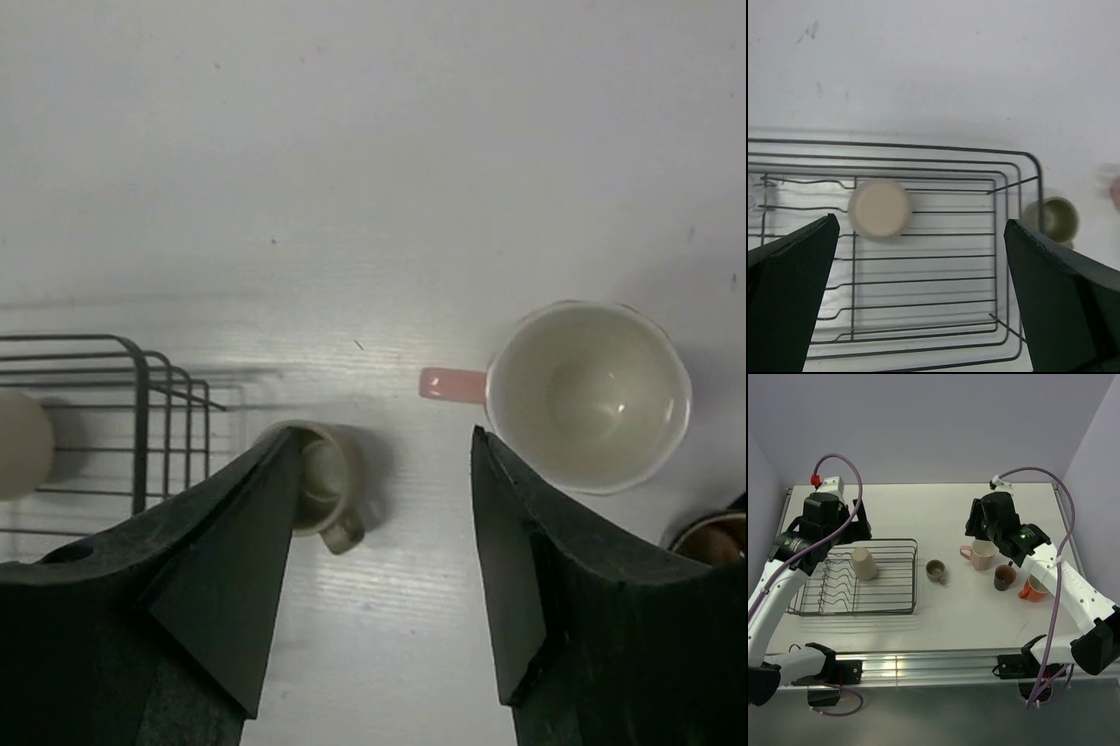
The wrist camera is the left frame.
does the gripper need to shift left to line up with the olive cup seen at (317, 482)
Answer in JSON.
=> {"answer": true}
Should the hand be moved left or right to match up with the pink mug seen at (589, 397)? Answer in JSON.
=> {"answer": "right"}
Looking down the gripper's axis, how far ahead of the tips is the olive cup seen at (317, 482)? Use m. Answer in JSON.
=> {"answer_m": 0.113}
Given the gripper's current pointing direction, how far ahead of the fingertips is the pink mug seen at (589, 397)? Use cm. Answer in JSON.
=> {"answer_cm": 13.6}
